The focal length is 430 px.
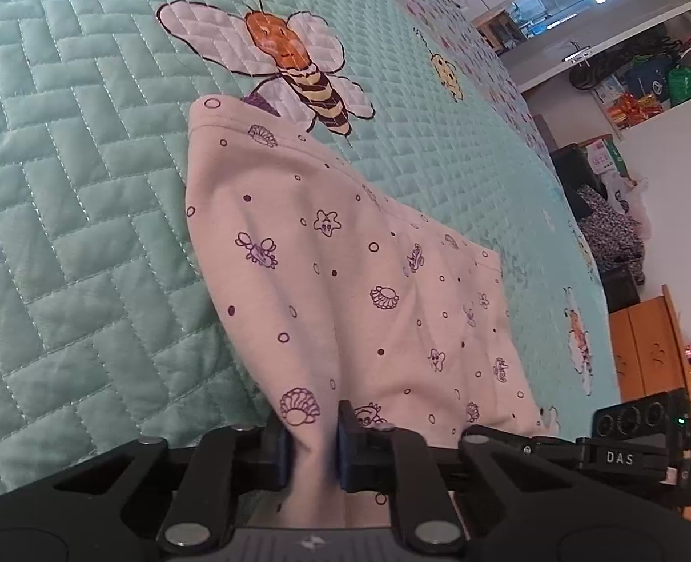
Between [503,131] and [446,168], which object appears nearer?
[446,168]

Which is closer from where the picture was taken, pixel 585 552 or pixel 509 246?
pixel 585 552

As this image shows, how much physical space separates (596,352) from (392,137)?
1.878ft

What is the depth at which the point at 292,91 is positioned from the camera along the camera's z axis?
23.0 centimetres

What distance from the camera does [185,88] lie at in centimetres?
16.9

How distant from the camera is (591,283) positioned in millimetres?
808

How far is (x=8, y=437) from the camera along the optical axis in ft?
0.256

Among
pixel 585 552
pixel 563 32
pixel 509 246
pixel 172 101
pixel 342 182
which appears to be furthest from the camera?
pixel 563 32

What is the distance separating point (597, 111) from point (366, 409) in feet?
9.027

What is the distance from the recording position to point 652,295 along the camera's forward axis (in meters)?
1.632

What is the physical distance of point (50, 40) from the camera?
12.2 cm

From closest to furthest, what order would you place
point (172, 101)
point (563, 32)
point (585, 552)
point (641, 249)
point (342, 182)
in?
point (585, 552)
point (172, 101)
point (342, 182)
point (641, 249)
point (563, 32)

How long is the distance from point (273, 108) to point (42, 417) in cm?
18.0

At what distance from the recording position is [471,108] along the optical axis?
0.569 meters

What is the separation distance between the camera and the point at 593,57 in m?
2.000

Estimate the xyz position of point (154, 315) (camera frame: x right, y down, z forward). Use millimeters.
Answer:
(-60, 11, 124)

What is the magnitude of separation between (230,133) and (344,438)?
11.9cm

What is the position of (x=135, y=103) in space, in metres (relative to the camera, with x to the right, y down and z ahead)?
(-0.082, -0.073, 0.146)

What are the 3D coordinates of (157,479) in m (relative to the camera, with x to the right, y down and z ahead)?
(-0.038, 0.041, 0.075)

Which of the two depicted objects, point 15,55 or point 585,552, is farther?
point 15,55

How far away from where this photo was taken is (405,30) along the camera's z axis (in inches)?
19.52

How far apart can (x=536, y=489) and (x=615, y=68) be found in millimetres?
2891

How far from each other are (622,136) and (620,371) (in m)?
1.535
